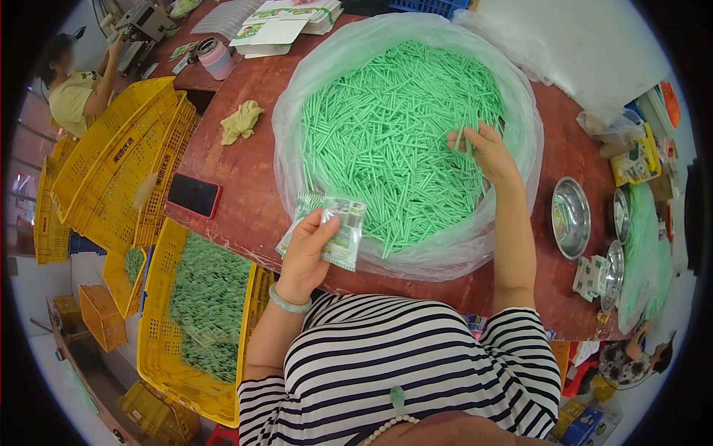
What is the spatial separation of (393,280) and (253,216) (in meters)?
0.301

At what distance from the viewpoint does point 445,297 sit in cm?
41.0

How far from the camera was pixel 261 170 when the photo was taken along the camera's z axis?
0.438 m

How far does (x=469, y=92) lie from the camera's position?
16.31 inches

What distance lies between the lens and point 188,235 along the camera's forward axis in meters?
0.667

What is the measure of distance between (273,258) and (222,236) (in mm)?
124

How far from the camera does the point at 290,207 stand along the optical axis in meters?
0.412

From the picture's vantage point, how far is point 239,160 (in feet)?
1.434

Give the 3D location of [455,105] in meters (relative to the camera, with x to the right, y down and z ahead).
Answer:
(0.226, -0.252, 0.434)

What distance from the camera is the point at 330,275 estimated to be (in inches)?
16.32

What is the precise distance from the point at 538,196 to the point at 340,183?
0.488 m

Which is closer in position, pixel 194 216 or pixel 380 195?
pixel 380 195

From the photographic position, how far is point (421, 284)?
413mm

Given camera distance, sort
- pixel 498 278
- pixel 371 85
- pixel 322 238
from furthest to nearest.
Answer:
1. pixel 371 85
2. pixel 498 278
3. pixel 322 238

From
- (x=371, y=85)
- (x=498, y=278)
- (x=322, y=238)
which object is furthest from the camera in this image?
(x=371, y=85)

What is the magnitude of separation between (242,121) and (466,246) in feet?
1.705

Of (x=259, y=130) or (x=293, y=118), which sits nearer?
(x=293, y=118)

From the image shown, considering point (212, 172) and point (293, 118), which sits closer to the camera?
point (293, 118)

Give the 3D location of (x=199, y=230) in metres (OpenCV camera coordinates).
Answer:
(-0.344, 0.027, 0.417)

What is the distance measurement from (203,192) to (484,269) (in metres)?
0.619

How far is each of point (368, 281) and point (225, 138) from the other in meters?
0.434

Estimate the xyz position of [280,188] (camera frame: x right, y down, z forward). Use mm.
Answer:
(-139, -54, 405)

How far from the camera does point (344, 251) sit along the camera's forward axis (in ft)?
1.006
